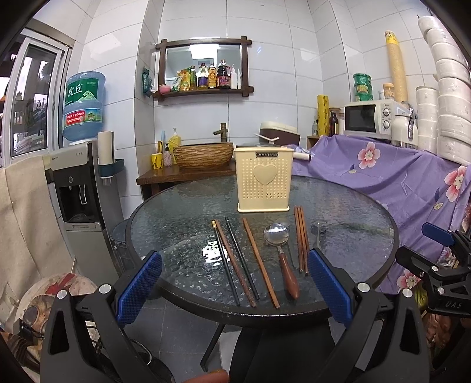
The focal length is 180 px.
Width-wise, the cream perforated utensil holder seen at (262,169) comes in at 13.1 centimetres.
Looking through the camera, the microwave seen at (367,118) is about 83.3 centimetres away.
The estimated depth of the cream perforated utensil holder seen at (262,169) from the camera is 41.4 centimetres.
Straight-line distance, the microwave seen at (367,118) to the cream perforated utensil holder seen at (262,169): 98.2 centimetres.
